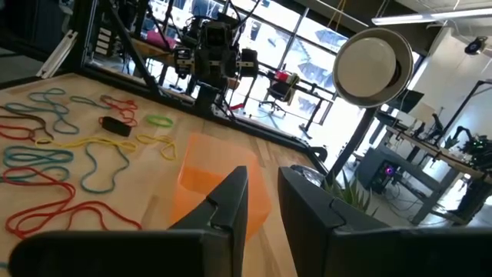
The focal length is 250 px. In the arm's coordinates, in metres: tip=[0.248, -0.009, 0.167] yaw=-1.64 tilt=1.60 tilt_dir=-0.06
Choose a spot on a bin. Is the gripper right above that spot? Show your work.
Bin: at (207, 181)
Where the gripper would land: below the image
Error right in the image ≈ -0.016 m
Error up in the image ≈ 0.302 m
Image right, in the arm's axes = (cos(yaw), sin(yaw)) = (cos(-1.64), sin(-1.64)) = (-0.069, -0.998)
Image up, in the arm's axes = (-sin(yaw), cos(yaw)) = (0.998, -0.069)
Move = error right × image right + error up × image up = -0.016 × (-0.069, -0.998) + 0.302 × (0.998, -0.069) = (0.302, -0.005) m
Target = tip + move = (0.248, -0.009) + (0.302, -0.005) = (0.550, -0.014) m
Length of the move = √(0.302² + (-0.005)²) = 0.302 m
Lined up (within 0.02 m)? 0.302 ≥ 0.02, so no
